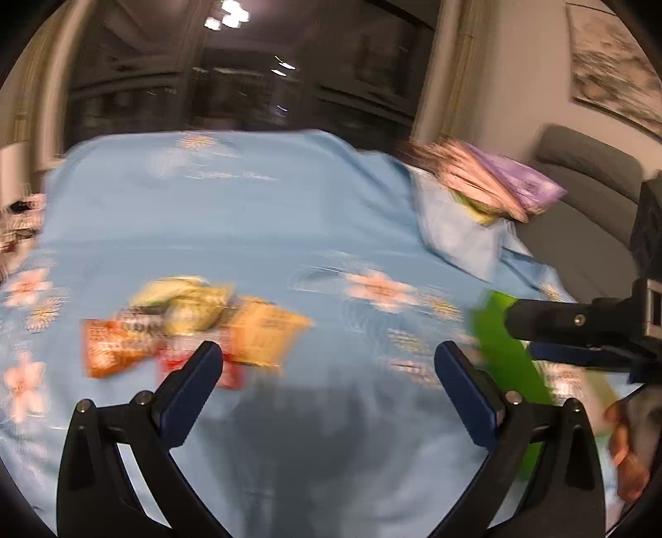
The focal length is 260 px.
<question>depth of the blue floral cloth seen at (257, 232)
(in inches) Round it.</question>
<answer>18</answer>
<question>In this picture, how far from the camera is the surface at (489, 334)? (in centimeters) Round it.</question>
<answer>29</answer>
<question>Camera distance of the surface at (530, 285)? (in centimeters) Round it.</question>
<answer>50</answer>
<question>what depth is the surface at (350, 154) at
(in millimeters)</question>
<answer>541</answer>
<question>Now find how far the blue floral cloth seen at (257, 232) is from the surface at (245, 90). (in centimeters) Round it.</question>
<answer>84</answer>
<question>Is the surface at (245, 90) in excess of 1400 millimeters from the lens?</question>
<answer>no</answer>
